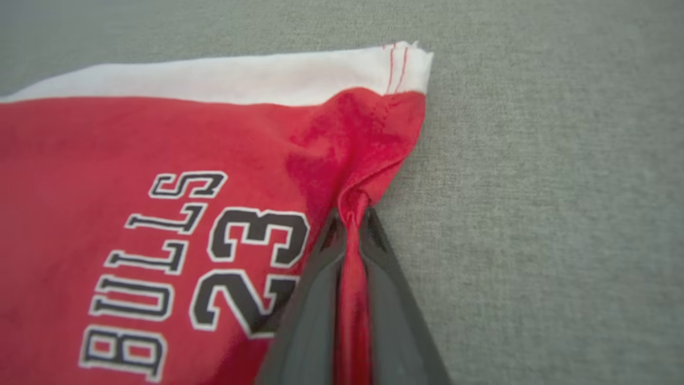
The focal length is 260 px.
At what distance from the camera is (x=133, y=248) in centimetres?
8.1

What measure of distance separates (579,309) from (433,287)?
43mm

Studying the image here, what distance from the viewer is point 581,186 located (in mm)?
92

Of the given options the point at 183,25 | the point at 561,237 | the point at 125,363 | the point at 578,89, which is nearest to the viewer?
the point at 125,363

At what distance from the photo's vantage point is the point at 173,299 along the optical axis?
73mm

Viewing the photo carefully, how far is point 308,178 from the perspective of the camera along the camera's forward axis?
90 millimetres

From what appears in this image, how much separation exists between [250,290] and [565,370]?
0.300 feet

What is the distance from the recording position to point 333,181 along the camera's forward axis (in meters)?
0.092

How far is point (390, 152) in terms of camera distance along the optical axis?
9.5cm

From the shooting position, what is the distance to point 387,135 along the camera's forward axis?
0.096 meters

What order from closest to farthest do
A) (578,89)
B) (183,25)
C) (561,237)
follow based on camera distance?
1. (561,237)
2. (578,89)
3. (183,25)

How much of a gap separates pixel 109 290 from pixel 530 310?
4.99 inches

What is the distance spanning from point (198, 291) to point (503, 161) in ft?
0.364

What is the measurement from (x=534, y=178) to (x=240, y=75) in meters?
0.124

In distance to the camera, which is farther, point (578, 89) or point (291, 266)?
point (578, 89)

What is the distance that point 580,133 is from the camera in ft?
0.330

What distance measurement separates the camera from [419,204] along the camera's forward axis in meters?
0.095

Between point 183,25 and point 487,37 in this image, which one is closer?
point 487,37

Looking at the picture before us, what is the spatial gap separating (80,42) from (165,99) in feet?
0.466

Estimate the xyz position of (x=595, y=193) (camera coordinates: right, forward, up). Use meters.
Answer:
(0.089, 0.090, 0.000)

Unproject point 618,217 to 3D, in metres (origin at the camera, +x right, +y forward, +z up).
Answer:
(0.094, 0.086, -0.009)

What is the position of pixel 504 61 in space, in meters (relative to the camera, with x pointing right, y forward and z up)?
(0.075, 0.120, 0.061)

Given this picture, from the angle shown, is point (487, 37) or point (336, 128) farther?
point (487, 37)
